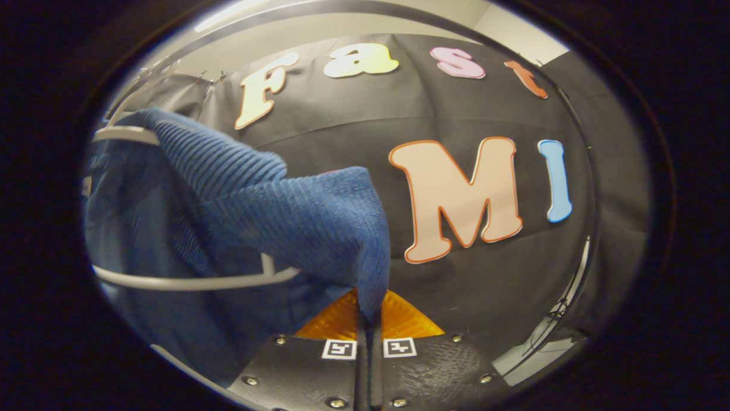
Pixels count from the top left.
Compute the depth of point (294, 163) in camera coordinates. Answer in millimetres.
443 mm.
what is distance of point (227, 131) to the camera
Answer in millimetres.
491 mm.
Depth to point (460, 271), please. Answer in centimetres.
39.2 cm.
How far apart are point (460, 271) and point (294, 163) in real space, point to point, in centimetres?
50.5 cm.
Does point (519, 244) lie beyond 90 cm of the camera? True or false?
False.
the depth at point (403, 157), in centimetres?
38.5 cm.
